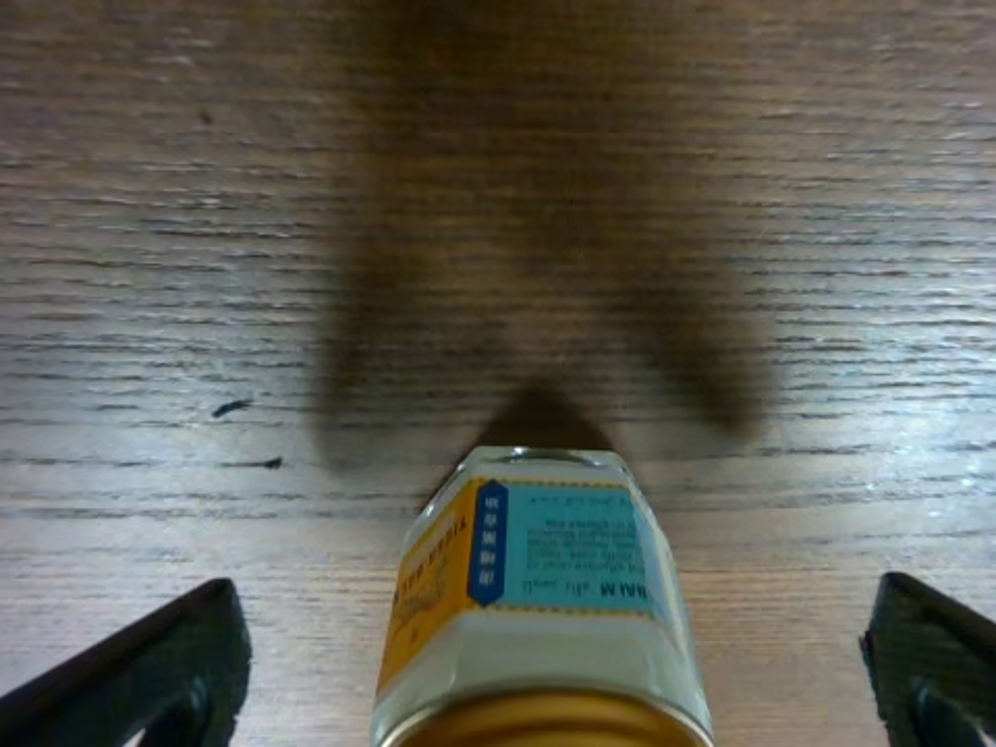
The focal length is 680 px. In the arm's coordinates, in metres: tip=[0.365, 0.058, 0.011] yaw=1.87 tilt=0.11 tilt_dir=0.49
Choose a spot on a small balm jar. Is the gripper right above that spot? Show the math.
Small balm jar: at (532, 602)
Spot straight below the gripper: (557, 503)
Gap right in the image ≈ -0.004 m
Gap up in the image ≈ 0.015 m, ignoring height (the point only appears below the landing spot because of the viewpoint)
Image right, in the arm's axes = (cos(yaw), sin(yaw)) = (cos(1.87), sin(1.87)) = (-0.295, 0.956)
Image up, in the arm's axes = (-sin(yaw), cos(yaw)) = (-0.956, -0.295)
Move = gap right * image right + gap up * image up = -0.004 * (-0.295, 0.956) + 0.015 * (-0.956, -0.295) = (-0.013, -0.008) m
New position = tip + move = (0.365, 0.058) + (-0.013, -0.008) = (0.352, 0.050) m
Length of the move = sqrt((-0.013)^2 + (-0.008)^2) = 0.015 m
Lined up (within 0.02 m)? 0.015 < 0.02, so yes
